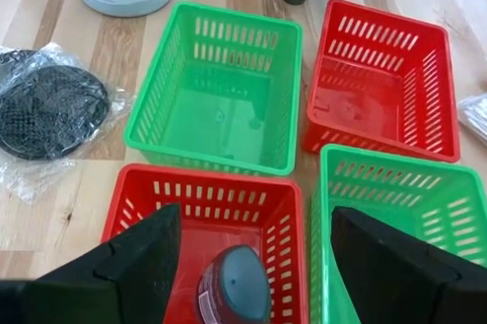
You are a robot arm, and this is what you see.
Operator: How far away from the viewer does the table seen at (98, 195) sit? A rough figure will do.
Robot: I'd estimate 25 cm.
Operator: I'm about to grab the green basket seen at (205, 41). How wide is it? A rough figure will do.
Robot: Close to 12 cm.
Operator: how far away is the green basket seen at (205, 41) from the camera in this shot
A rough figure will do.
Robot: Roughly 30 cm from the viewpoint.
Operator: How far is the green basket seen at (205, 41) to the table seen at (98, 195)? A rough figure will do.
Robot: Roughly 17 cm.
